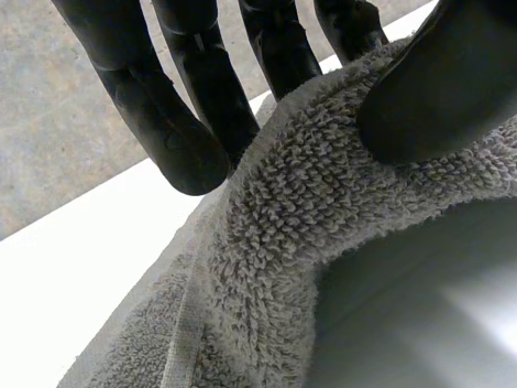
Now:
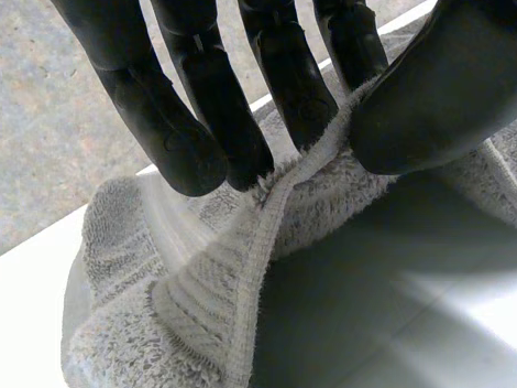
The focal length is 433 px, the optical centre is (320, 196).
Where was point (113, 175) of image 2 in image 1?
[135, 154]
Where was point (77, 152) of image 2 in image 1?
[103, 130]
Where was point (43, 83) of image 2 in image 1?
[74, 64]
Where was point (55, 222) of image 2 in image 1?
[82, 194]
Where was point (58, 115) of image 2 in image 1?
[87, 95]
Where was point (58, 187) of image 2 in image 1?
[85, 163]
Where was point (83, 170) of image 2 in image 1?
[107, 147]
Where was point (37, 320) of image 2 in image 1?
[63, 283]
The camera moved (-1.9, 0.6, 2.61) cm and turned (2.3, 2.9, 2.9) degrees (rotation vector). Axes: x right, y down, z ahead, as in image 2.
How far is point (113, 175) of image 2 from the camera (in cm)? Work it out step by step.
Same point in image 1: (135, 154)
Lens distortion: small
Without the rotation = (135, 154) rotated by (-2.3, -2.9, -2.9) degrees = (108, 181)
Shift in y = 181 - 175 = 6 px, too small to triangulate
Depth by eye ~ 59.5 cm
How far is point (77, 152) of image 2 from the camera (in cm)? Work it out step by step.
Same point in image 1: (103, 130)
Lens distortion: small
Without the rotation = (103, 130) rotated by (-2.3, -2.9, -2.9) degrees = (73, 158)
Shift in y = 158 - 152 = 6 px, too small to triangulate
Depth by eye ~ 57.0 cm
